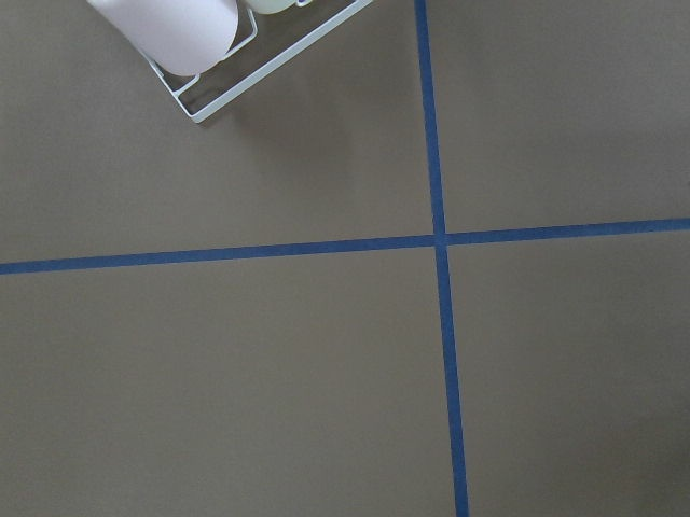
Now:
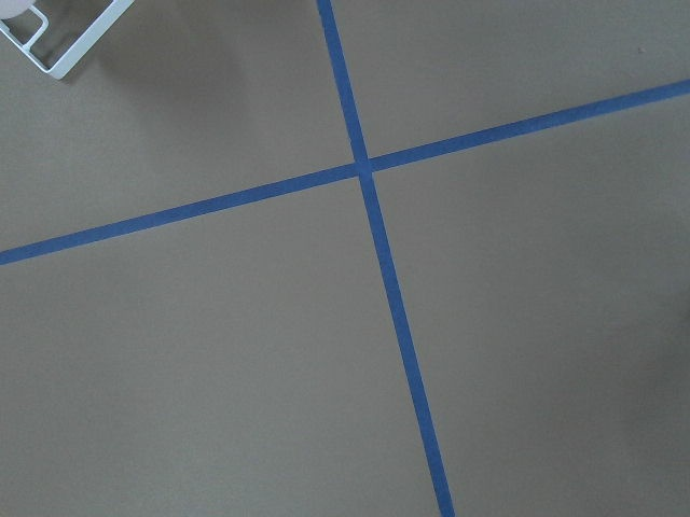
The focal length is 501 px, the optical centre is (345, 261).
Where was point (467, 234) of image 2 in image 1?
[520, 312]
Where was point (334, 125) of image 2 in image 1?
[421, 201]
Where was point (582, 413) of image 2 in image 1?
[600, 489]
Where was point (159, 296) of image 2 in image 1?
[246, 318]
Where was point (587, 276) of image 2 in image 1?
[620, 367]
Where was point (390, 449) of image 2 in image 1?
[424, 491]
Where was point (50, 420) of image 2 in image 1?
[129, 409]
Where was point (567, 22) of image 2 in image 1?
[630, 150]
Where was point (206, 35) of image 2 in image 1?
[327, 109]
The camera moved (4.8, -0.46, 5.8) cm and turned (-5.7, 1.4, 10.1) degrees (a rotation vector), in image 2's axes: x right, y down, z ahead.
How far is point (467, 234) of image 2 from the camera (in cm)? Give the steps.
In image 1: (520, 312)
Lens distortion: small
With the camera's turn undone = (520, 312) rotated by (5.7, -1.4, -10.1) degrees = (508, 232)
Parallax in x = 508 - 467 = 41 px
Pixels from centre = 508 - 345 = 163 px
Depth = (focal length * move right - pixels from centre * move ahead) / parallax = (501 * 4.8 - 163 * 5.8) / 41 = (2404.8 - 945.4) / 41 = 1459.4 / 41 = 35.6 cm
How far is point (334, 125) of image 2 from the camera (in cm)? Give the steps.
In image 1: (421, 201)
Lens distortion: small
With the camera's turn undone = (421, 201) rotated by (5.7, -1.4, -10.1) degrees = (394, 139)
Parallax in x = 394 - 334 = 60 px
Pixels from centre = 394 - 345 = 49 px
Depth = (focal length * move right - pixels from centre * move ahead) / parallax = (501 * 4.8 - 49 * 5.8) / 60 = (2404.8 - 284.2) / 60 = 2120.6 / 60 = 35.3 cm
